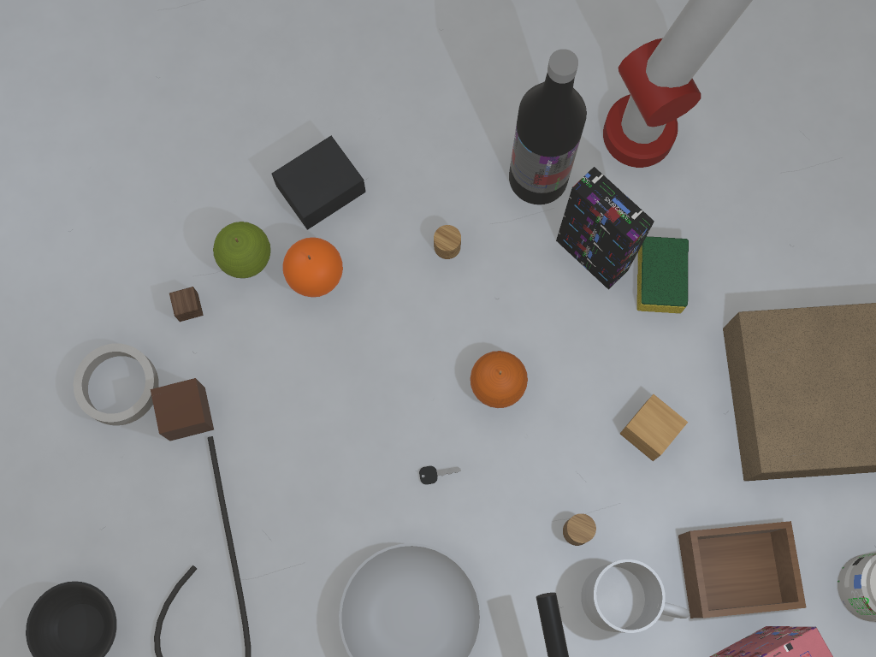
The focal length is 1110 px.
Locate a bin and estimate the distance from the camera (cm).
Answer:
(741, 570), 129.1 cm

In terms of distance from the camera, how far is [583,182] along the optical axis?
48.28 inches

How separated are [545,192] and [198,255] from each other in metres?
0.441

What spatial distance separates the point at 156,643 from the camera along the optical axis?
4.161 ft

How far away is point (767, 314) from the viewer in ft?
4.241

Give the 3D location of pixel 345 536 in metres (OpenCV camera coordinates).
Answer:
(-0.109, 0.245, 1.305)

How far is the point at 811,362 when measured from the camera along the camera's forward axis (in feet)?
4.193

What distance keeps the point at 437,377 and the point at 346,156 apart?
0.978ft

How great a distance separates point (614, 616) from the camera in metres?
1.277

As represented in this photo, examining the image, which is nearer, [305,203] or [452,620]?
[452,620]

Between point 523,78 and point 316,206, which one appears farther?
point 523,78

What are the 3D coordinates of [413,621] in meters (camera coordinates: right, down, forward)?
(-0.028, 0.337, 1.276)

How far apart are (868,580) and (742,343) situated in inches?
11.46

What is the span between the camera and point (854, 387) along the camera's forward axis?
127.0cm

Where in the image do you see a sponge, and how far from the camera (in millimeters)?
(663, 275), 1348 millimeters

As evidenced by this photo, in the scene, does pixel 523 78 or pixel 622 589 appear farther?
pixel 523 78

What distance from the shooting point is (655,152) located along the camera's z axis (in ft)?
4.562

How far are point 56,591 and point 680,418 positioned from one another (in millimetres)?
740

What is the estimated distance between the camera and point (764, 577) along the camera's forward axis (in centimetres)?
128.9
